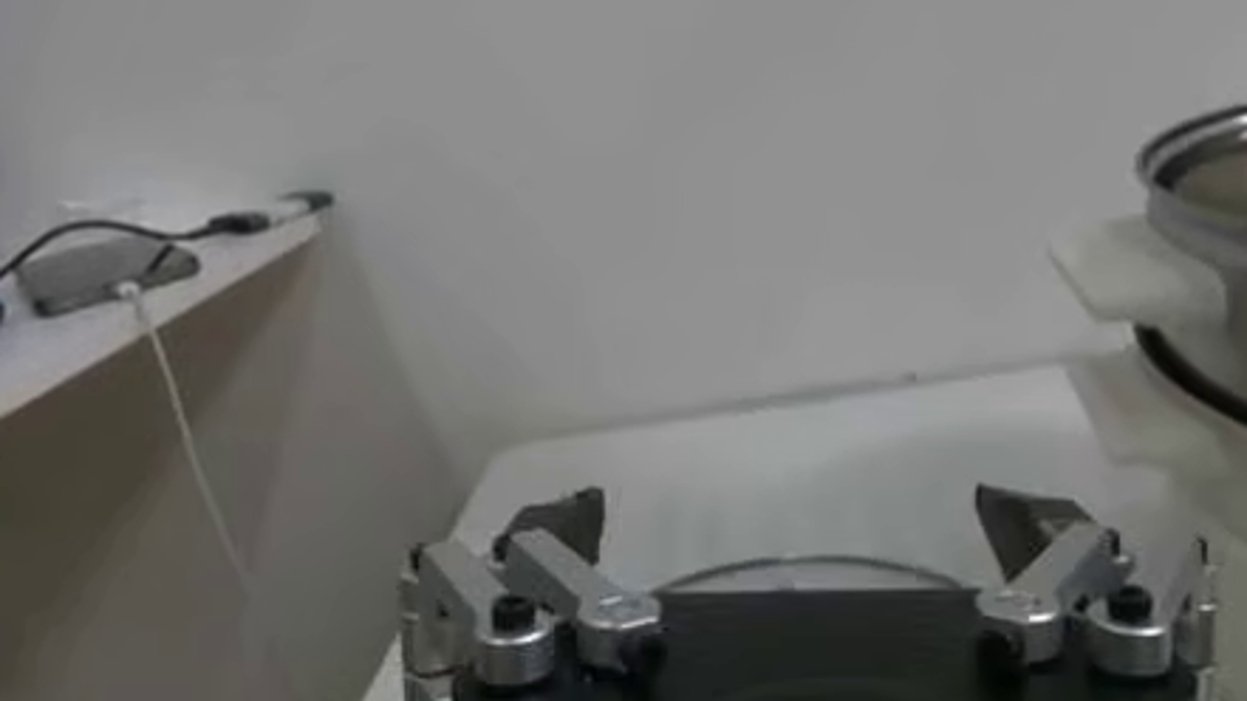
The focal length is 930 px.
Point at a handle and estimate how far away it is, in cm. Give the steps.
Location: (1135, 278)
Opposite edges: (1061, 271), (1214, 271)
Span in the image = 1214 - 1061 = 153 px
Physical span ≈ 5.5 cm
Depth = focal length × physical span / span in the image = 930 × 5.5 / 153 = 33.4 cm
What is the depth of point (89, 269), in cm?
53.3
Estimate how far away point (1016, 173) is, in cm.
68.1
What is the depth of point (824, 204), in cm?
69.3
